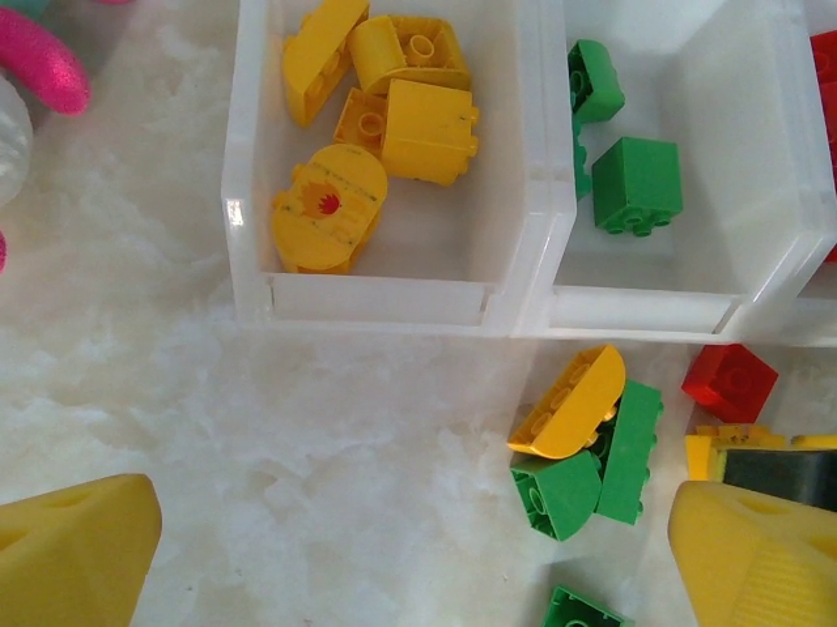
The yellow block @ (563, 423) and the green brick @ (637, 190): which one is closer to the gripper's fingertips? yellow block
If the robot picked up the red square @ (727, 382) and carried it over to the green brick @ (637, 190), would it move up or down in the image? up
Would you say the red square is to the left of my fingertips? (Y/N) N
